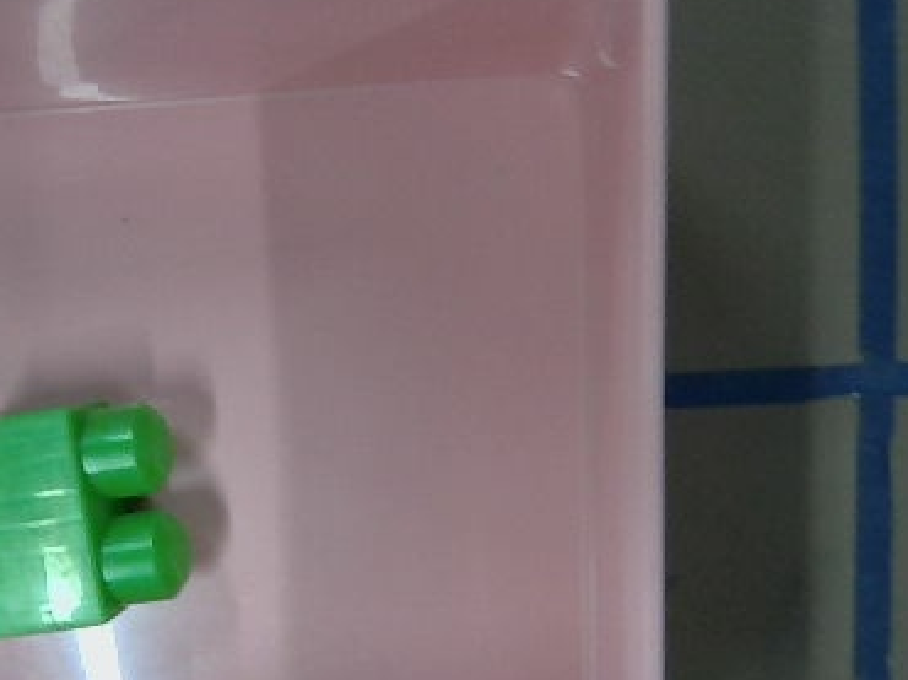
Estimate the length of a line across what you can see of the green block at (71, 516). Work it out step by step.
Physical span: about 6.2 cm
Endpoints: (54, 410), (90, 625)
Apparent span = sqrt((90 - 54)^2 + (625 - 410)^2) = 218 px
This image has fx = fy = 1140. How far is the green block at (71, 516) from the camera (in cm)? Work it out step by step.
Distance = focal length * physical span / apparent span = 1140 * 6.2 / 218 = 32.4 cm
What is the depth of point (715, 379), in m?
0.324
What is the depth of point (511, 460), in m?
0.335
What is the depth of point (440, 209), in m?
0.332
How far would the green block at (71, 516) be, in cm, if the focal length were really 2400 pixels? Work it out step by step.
Distance = focal length * physical span / apparent span = 2400 * 6.2 / 218 = 68.3 cm
